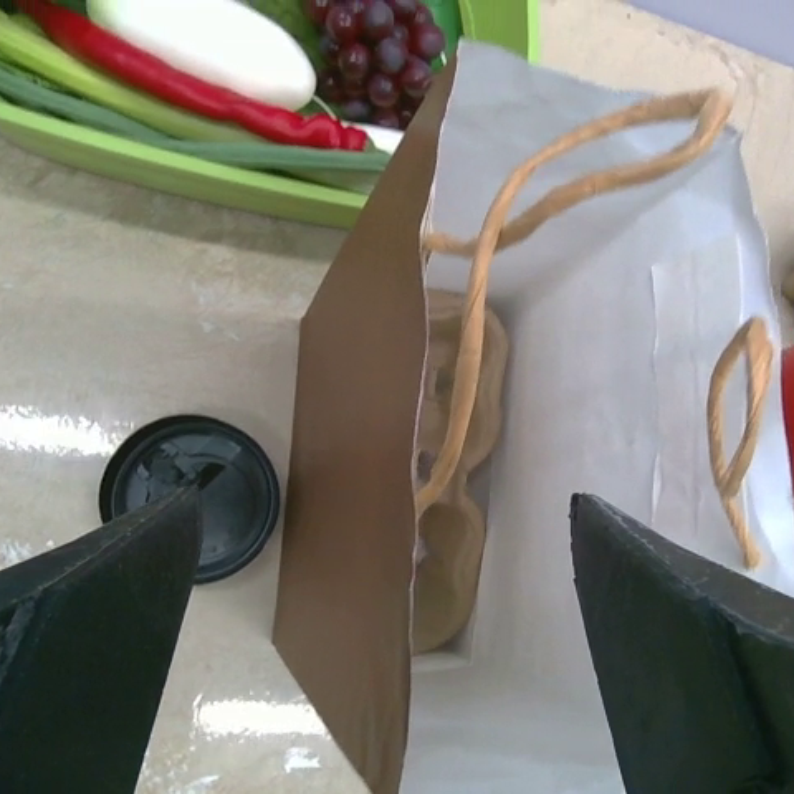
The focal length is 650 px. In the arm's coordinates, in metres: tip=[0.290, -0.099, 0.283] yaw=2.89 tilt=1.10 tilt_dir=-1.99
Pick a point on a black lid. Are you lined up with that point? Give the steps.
Black lid: pixel (174, 454)
Going straight down, the gripper lands at: (271, 535)
Error right in the picture ≈ -0.056 m
Error up in the picture ≈ 0.045 m
Picture right, in the arm's axes = (cos(yaw), sin(yaw)) = (cos(2.89), sin(2.89)) = (-0.969, 0.249)
Picture up, in the arm's axes = (-sin(yaw), cos(yaw)) = (-0.249, -0.969)
Move = error right * picture right + error up * picture up = -0.056 * (-0.969, 0.249) + 0.045 * (-0.249, -0.969) = (0.043, -0.058) m
New position = tip + move = (0.290, -0.099) + (0.043, -0.058) = (0.333, -0.157) m
Distance to move = sqrt(0.043^2 + (-0.058)^2) = 0.072 m
Lined up (within 0.02 m)? 0.072 >= 0.02, so no
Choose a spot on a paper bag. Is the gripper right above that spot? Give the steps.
Paper bag: pixel (624, 290)
Going straight down, the gripper lands at: (271, 535)
Error right in the picture ≈ 0.128 m
Error up in the picture ≈ 0.101 m
Picture right, in the arm's axes = (cos(yaw), sin(yaw)) = (cos(2.89), sin(2.89)) = (-0.969, 0.249)
Picture up, in the arm's axes = (-sin(yaw), cos(yaw)) = (-0.249, -0.969)
Move = error right * picture right + error up * picture up = 0.128 * (-0.969, 0.249) + 0.101 * (-0.249, -0.969) = (-0.149, -0.066) m
New position = tip + move = (0.290, -0.099) + (-0.149, -0.066) = (0.141, -0.165) m
Distance to move = sqrt((-0.149)^2 + (-0.066)^2) = 0.163 m
Lined up (within 0.02 m)? 0.163 >= 0.02, so no
